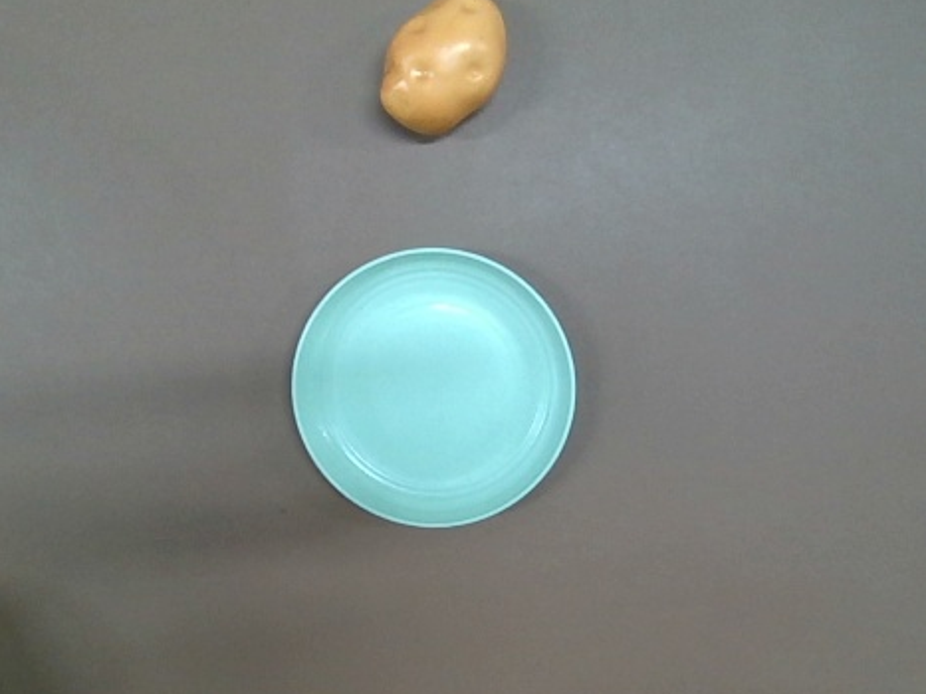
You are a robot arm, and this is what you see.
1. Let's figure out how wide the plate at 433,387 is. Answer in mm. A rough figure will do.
199
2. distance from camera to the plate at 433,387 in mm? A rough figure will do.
546
